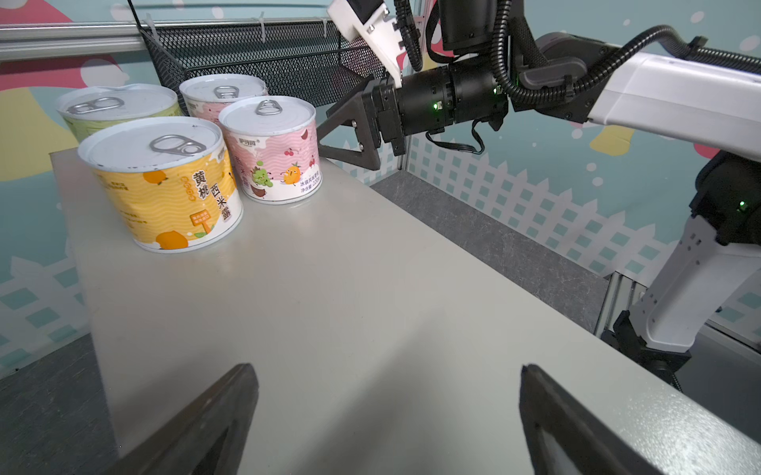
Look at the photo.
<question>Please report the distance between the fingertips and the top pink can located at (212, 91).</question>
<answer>28.1 centimetres</answer>
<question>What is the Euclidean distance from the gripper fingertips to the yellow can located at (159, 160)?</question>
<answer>17.4 centimetres</answer>
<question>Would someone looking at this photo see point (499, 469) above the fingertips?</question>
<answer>no</answer>
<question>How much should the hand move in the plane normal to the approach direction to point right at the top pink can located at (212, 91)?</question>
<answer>15.9 centimetres left / 8.4 centimetres up</answer>
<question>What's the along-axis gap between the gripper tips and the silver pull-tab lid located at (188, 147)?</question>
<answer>11.8 centimetres</answer>
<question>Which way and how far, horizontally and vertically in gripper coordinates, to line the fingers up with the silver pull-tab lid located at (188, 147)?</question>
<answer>12.7 centimetres left / 5.4 centimetres up</answer>
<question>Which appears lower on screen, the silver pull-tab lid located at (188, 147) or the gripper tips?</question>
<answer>the gripper tips</answer>
